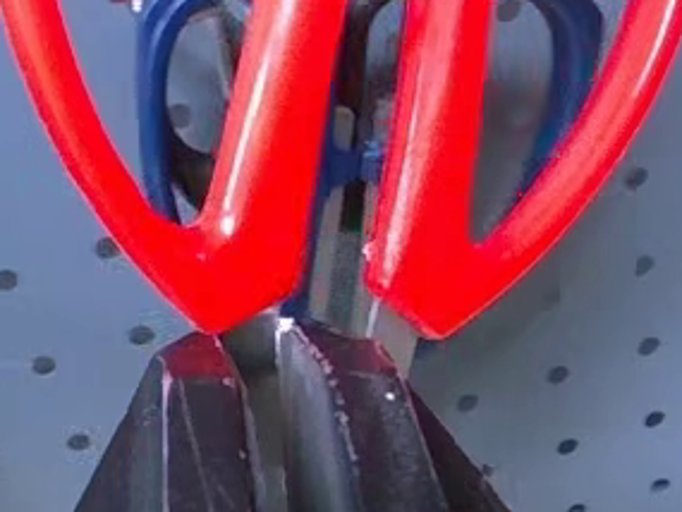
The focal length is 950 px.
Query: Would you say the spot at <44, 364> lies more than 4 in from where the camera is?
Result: Yes
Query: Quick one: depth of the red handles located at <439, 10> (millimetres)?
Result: 99 mm.
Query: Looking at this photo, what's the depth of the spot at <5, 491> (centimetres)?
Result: It's 23.4 cm away.
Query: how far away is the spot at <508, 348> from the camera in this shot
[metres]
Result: Roughly 0.247 m.
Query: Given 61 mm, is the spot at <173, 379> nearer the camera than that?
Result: No
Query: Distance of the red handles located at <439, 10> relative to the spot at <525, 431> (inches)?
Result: Estimated: 7.2 in.
